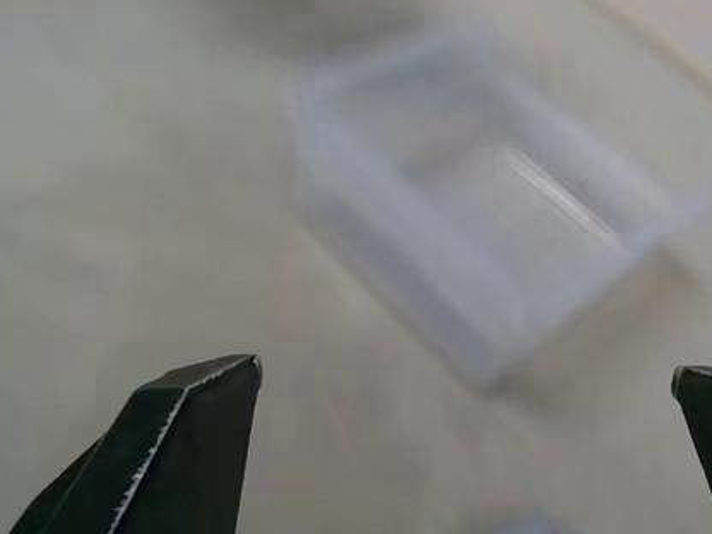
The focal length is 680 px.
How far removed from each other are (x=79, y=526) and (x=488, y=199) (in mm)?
196

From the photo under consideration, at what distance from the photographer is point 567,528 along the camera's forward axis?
15.6cm

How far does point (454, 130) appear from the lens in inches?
10.22

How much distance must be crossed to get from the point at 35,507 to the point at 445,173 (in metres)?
0.20

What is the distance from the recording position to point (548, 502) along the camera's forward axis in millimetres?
161

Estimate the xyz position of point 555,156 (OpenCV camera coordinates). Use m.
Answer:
(0.078, -0.043, 0.261)

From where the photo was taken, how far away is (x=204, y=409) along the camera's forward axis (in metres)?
0.08

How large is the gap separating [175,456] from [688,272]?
21.2 cm

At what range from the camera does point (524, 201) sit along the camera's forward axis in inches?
9.45

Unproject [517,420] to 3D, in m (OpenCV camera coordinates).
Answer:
(0.044, 0.042, 0.179)

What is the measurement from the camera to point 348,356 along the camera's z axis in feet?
0.61

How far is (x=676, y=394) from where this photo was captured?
10.1cm

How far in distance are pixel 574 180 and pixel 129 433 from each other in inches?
8.59

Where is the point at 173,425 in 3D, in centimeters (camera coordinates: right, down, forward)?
(-1.9, 1.7, 7.2)

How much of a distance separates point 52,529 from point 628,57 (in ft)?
1.13

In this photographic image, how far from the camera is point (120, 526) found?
60 millimetres

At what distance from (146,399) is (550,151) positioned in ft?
0.72

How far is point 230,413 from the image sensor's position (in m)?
0.09
